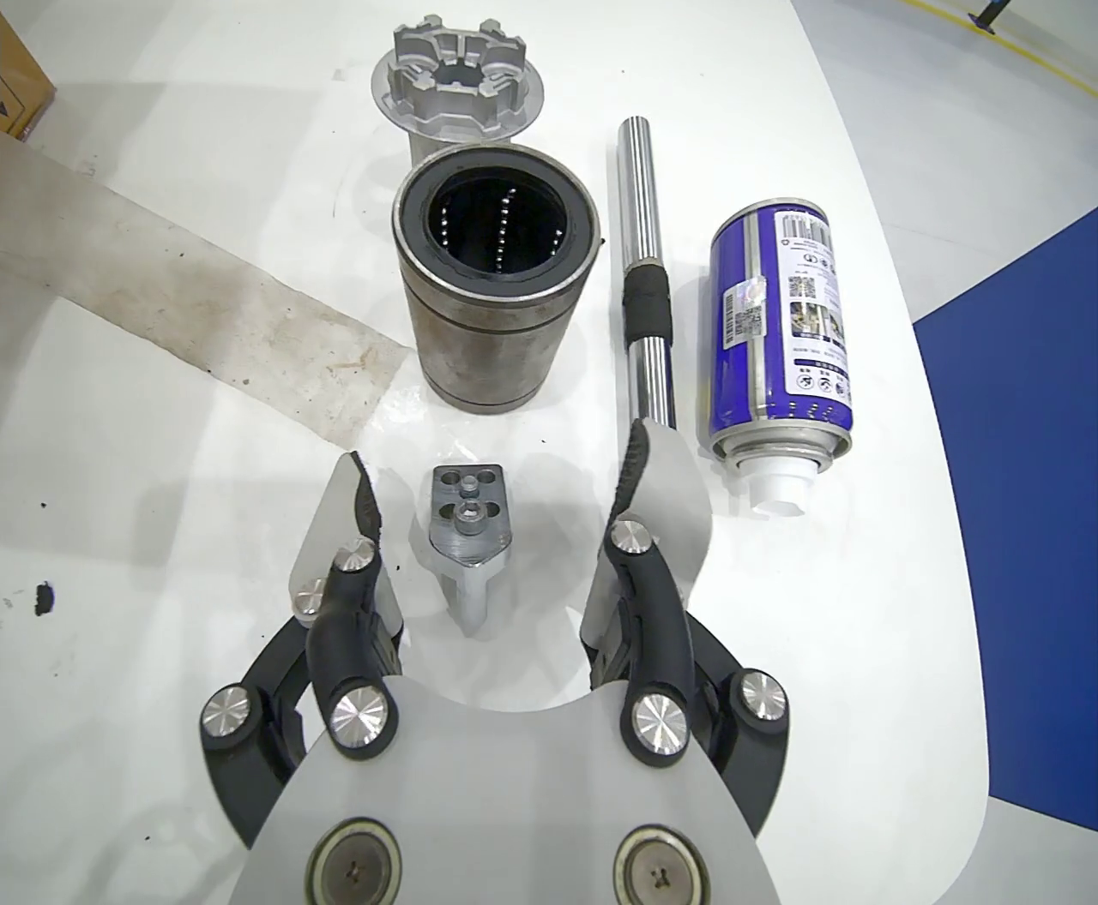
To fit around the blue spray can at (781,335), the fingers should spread 4.3 centimetres.
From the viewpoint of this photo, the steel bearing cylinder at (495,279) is 9.8 centimetres away.
